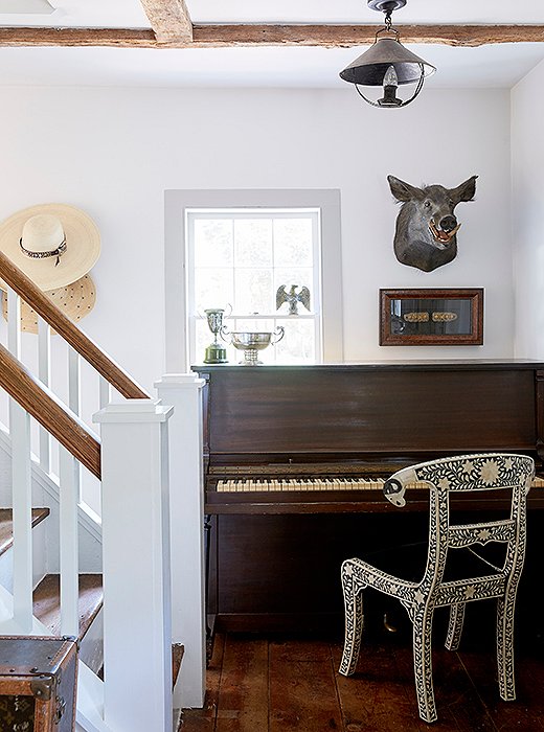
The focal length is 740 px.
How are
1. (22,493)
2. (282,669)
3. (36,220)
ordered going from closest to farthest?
1. (22,493)
2. (282,669)
3. (36,220)

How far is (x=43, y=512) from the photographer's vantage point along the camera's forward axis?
2.64 metres

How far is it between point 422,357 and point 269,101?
160 centimetres

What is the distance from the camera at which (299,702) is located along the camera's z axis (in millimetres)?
2705

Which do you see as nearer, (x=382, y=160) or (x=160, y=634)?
(x=160, y=634)

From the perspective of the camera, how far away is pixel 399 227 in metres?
3.89

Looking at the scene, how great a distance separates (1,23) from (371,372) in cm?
221

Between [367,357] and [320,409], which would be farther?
[367,357]

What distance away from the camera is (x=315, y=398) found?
3264mm

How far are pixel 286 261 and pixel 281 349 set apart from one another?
0.49m

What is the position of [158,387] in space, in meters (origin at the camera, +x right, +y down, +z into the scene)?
(-0.40, 0.07, 2.57)

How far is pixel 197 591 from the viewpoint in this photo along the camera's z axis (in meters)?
2.58

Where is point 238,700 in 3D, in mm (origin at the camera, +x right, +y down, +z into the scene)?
(-126, 1234, 2717)

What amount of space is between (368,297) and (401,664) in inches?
73.6

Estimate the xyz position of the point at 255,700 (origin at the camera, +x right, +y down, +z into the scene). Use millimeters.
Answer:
(-60, 1237, 2723)

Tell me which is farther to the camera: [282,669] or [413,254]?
[413,254]

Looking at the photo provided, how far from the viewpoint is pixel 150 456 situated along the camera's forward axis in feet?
5.46

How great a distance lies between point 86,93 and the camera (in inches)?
155

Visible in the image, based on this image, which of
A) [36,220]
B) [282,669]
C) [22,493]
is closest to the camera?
[22,493]

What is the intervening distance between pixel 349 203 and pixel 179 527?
2.13m

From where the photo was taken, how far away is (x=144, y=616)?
66.2 inches

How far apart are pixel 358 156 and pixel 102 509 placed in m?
2.84

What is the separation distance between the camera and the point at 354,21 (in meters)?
3.17
